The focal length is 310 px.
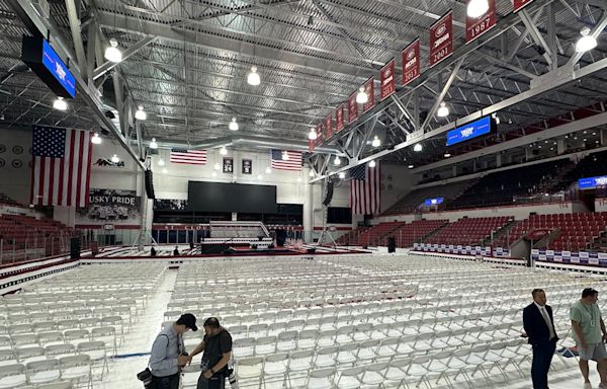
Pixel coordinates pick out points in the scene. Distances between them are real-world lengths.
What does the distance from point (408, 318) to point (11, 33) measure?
16606mm

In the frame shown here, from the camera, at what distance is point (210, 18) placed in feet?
33.1

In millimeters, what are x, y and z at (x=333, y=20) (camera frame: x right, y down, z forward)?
(977, -5679, 10250)

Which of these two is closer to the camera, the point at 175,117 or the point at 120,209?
the point at 175,117

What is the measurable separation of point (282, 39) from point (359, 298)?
368 inches

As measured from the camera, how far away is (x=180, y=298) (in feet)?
23.1

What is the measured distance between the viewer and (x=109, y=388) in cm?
387

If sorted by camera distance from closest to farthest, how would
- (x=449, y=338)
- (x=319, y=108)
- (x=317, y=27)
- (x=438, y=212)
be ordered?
(x=449, y=338), (x=317, y=27), (x=319, y=108), (x=438, y=212)

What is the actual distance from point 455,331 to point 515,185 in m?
23.9

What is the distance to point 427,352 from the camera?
459 cm

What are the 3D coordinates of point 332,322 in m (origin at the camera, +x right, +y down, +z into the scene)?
(0.52, 2.29, 5.60)

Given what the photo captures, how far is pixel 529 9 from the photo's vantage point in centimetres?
888

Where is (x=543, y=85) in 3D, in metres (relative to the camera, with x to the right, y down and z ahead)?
(6.28, -2.84, 8.18)

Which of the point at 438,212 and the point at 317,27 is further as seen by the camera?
the point at 438,212

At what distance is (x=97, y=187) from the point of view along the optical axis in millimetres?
25969

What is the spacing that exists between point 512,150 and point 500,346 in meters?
28.7

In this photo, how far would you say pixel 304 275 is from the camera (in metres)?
10.8

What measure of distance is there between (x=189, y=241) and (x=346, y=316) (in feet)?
84.4

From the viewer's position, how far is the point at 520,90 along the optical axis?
55.1ft

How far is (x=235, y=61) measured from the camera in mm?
13320

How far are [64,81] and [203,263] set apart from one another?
991cm

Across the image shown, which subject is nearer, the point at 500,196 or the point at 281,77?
the point at 281,77

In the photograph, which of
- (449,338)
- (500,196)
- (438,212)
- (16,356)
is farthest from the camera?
(438,212)
